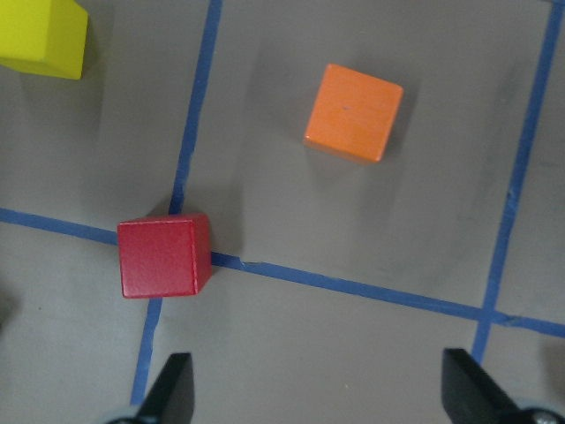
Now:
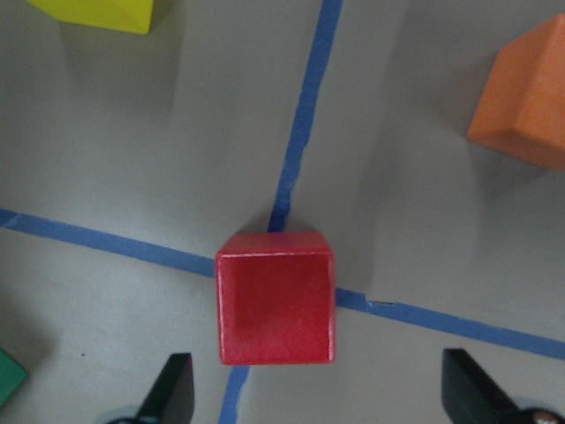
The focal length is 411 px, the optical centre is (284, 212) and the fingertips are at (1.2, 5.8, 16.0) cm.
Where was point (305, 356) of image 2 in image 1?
[177, 290]
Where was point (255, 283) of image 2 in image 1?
[144, 243]
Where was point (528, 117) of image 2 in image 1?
[312, 129]
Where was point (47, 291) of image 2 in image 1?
[13, 263]
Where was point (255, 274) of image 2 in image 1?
[144, 236]
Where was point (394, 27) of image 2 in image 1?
[248, 71]
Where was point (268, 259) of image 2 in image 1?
[152, 226]
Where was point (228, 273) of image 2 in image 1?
[125, 236]
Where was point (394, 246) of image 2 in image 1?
[258, 221]
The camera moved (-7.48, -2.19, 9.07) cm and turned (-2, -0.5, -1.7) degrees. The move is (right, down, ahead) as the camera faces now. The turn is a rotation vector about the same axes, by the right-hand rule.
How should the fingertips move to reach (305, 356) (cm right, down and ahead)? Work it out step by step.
Match in image 1: (177, 290)
Lens distortion: small
Without the rotation = (177, 290) rotated by (2, 0.5, 1.7) degrees = (179, 272)
Parallax in x = 179 − 305 = -126 px
Pixels from centre = 179 − 284 = -105 px
Depth = (focal length × move right − pixels from centre × move ahead) / parallax = (411 × (-7.48) − (-105) × 9.07) / (-126) = (-3074.28 − (-952.35)) / (-126) = -2121.93 / (-126) = 16.8 cm
Right of the camera = (x − centre x) × depth / focal length = (305 − 284) × 16.8 / 411 = 0.9 cm
Down from the camera = (y − centre y) × depth / focal length = (356 − 212) × 16.8 / 411 = 5.9 cm
Offset = (right, down, depth) − fingertips = (0.9, 5.9, 16.8) − (1.2, 5.8, 16.0) = (-0.3, 0.1, 0.8) cm
Would the fingertips close on that exact spot? maybe
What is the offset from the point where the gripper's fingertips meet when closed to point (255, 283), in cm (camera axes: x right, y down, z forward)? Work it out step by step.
Match in image 1: (144, 243)
Lens distortion: small
Without the rotation = (144, 243) rotated by (2, 0.5, 1.7) degrees = (148, 224)
Parallax in x = 148 − 255 = -107 px
Pixels from centre = 148 − 284 = -136 px
Depth = (focal length × move right − pixels from centre × move ahead) / parallax = (411 × (-7.48) − (-136) × 9.07) / (-107) = (-3074.28 − (-1233.52)) / (-107) = -1840.76 / (-107) = 17.2 cm
Right of the camera = (x − centre x) × depth / focal length = (255 − 284) × 17.2 / 411 = -1.2 cm
Down from the camera = (y − centre y) × depth / focal length = (283 − 212) × 17.2 / 411 = 3.0 cm
Offset = (right, down, depth) − fingertips = (-1.2, 3.0, 17.2) − (1.2, 5.8, 16.0) = (-2.4, -2.8, 1.2) cm
Would the fingertips close on that exact spot? no
